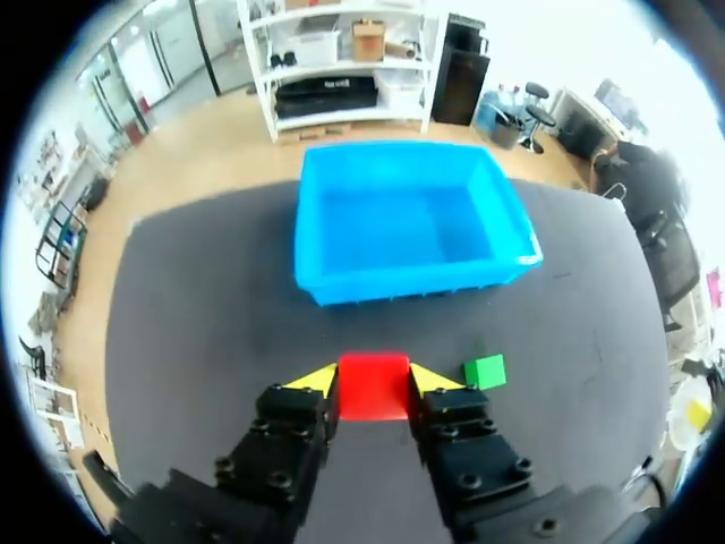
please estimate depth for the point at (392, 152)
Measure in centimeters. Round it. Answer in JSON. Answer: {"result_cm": 25}
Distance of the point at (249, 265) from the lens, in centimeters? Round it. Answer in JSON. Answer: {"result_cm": 26}
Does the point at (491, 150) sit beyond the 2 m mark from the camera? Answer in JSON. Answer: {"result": false}
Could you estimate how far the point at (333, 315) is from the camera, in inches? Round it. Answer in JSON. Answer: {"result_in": 9}
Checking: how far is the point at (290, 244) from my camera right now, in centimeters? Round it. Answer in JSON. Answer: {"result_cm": 27}
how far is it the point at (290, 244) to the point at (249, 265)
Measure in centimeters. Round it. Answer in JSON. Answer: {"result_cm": 6}
